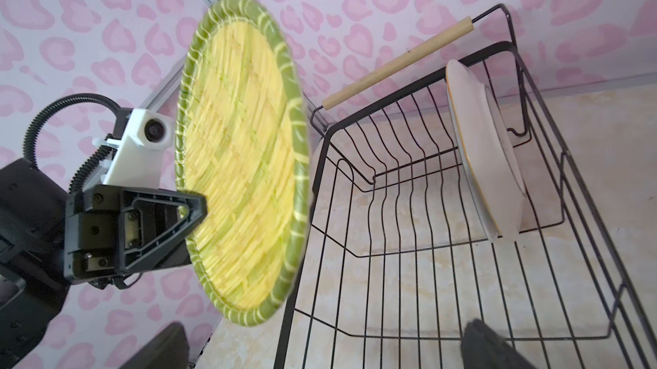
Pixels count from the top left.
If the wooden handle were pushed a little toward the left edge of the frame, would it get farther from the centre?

no

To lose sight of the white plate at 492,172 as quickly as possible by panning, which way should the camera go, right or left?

left

